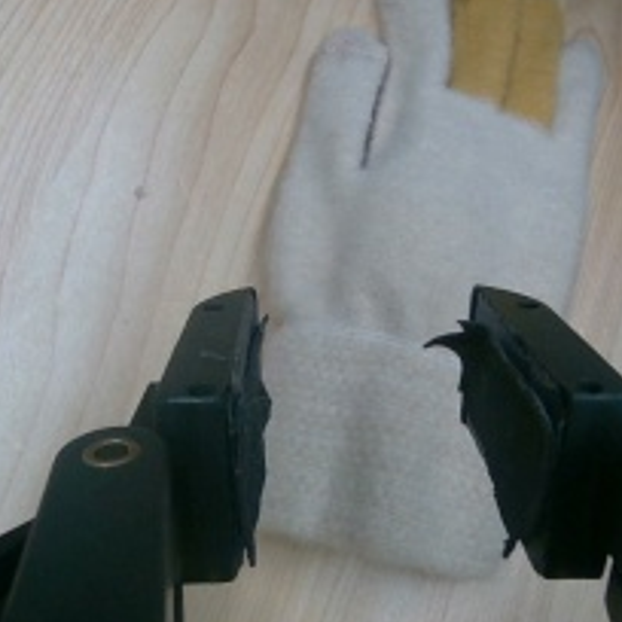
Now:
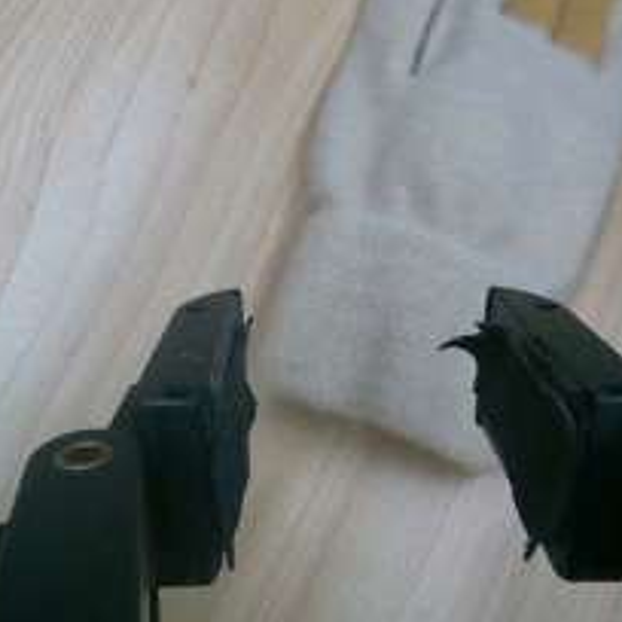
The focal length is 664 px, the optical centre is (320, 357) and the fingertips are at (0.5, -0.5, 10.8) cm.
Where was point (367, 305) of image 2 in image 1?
[341, 428]
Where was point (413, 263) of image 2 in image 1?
[383, 378]
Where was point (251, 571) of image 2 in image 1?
out of view
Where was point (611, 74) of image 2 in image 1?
[565, 137]
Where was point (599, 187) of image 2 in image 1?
[564, 262]
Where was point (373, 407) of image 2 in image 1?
[357, 538]
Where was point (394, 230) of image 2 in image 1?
[361, 342]
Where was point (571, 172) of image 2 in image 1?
[535, 251]
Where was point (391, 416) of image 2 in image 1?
[377, 547]
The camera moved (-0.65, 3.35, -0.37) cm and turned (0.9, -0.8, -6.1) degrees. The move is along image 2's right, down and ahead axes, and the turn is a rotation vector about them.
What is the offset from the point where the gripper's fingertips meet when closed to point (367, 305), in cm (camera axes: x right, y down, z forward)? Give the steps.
Same point in image 1: (341, 428)
Lens distortion: small
Without the rotation = (341, 428) rotated by (-0.9, 0.8, 6.1) degrees = (342, 441)
Shift in y = 441 - 305 = 136 px
Pixels from centre = 441 - 357 = 84 px
Depth = (focal length × move down - pixels from centre × move ahead) / shift = (664 × 3.35 - 84 × (-0.37)) / 136 = (2224.4 - (-31.08)) / 136 = 2255.48 / 136 = 16.6 cm
Right of the camera = (x - centre x) × depth / focal length = (367 - 320) × 16.6 / 664 = 1.2 cm
Down from the camera = (y - centre y) × depth / focal length = (305 - 357) × 16.6 / 664 = -1.3 cm
Offset = (right, down, depth) - fingertips = (1.2, -1.3, 16.6) - (0.5, -0.5, 10.8) = (0.7, -0.8, 5.8) cm
Between the fingers? no
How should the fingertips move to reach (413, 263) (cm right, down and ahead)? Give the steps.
Same point in image 1: (383, 378)
Lens distortion: small
Without the rotation = (383, 378) rotated by (-0.9, 0.8, 6.1) degrees = (389, 396)
Shift in y = 396 - 263 = 133 px
Pixels from centre = 396 - 357 = 39 px
Depth = (focal length × move down - pixels from centre × move ahead) / shift = (664 × 3.35 - 39 × (-0.37)) / 133 = (2224.4 - (-14.43)) / 133 = 2238.83 / 133 = 16.8 cm
Right of the camera = (x - centre x) × depth / focal length = (413 - 320) × 16.8 / 664 = 2.4 cm
Down from the camera = (y - centre y) × depth / focal length = (263 - 357) × 16.8 / 664 = -2.4 cm
Offset = (right, down, depth) - fingertips = (2.4, -2.4, 16.8) - (0.5, -0.5, 10.8) = (1.9, -1.9, 6.0) cm
Between the fingers? no
